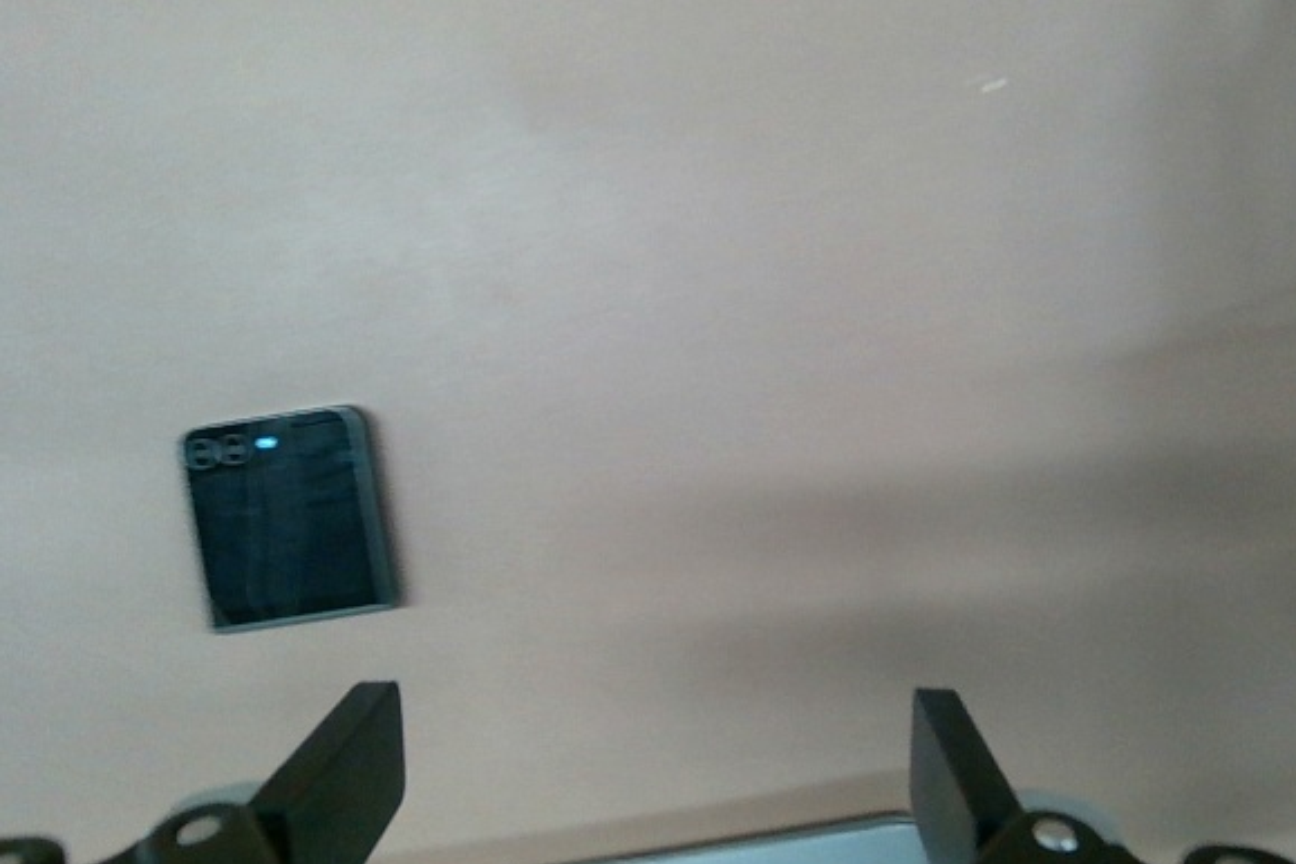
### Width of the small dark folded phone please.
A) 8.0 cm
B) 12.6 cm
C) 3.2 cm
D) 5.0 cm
A

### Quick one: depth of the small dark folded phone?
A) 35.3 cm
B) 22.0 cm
A

